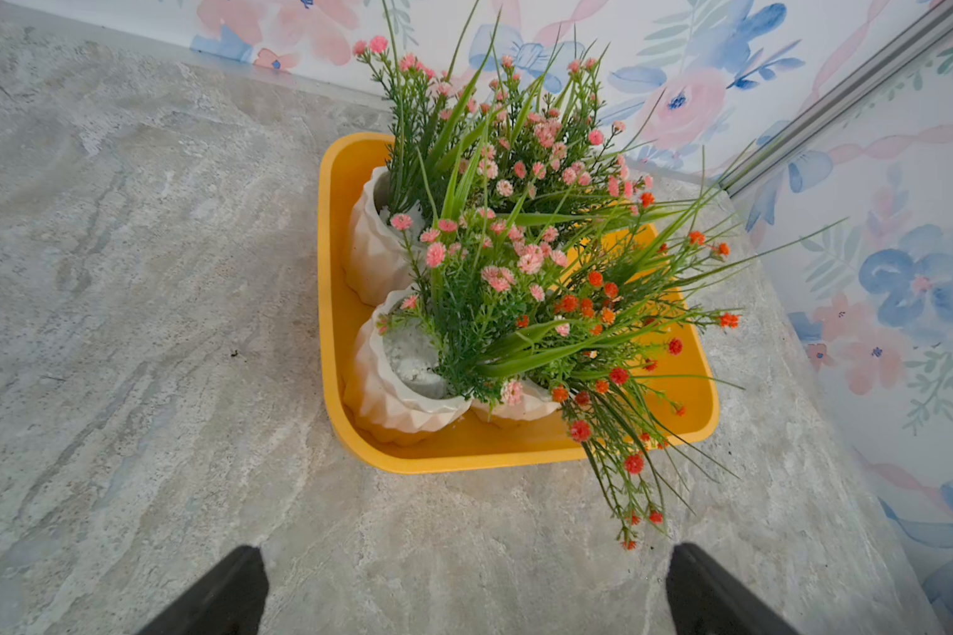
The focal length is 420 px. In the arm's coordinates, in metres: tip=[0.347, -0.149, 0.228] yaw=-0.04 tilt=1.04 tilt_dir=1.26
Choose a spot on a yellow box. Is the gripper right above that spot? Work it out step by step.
Yellow box: at (345, 172)
Where the gripper would land: (327, 571)
Offset right in the picture ≈ -0.035 m, after correcting for the viewing angle (in raw pixels, the point is right of the landing spot)
Offset up in the picture ≈ 0.248 m
Picture right, in the arm's axes = (cos(yaw), sin(yaw)) = (cos(-0.04), sin(-0.04)) = (0.999, -0.040)
Picture up, in the arm's axes = (-sin(yaw), cos(yaw)) = (0.040, 0.999)
Move = offset right × picture right + offset up × picture up = -0.035 × (0.999, -0.040) + 0.248 × (0.040, 0.999) = (-0.025, 0.249) m
Target = tip + move = (0.347, -0.149) + (-0.025, 0.249) = (0.322, 0.100) m
Distance to move = √((-0.025)² + 0.249²) = 0.250 m
Lined up (within 0.02 m)? 0.250 ≥ 0.02, so no
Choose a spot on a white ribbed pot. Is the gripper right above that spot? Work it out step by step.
White ribbed pot: at (395, 413)
Where the gripper would land: (327, 571)
Offset right in the picture ≈ 0.019 m
Offset up in the picture ≈ 0.079 m
Picture right, in the arm's axes = (cos(yaw), sin(yaw)) = (cos(-0.04), sin(-0.04)) = (0.999, -0.040)
Picture up, in the arm's axes = (-sin(yaw), cos(yaw)) = (0.040, 0.999)
Move = offset right × picture right + offset up × picture up = 0.019 × (0.999, -0.040) + 0.079 × (0.040, 0.999) = (0.022, 0.078) m
Target = tip + move = (0.347, -0.149) + (0.022, 0.078) = (0.369, -0.071) m
Distance to move = √(0.022² + 0.078²) = 0.081 m
Lined up (within 0.02 m)? 0.081 ≥ 0.02, so no
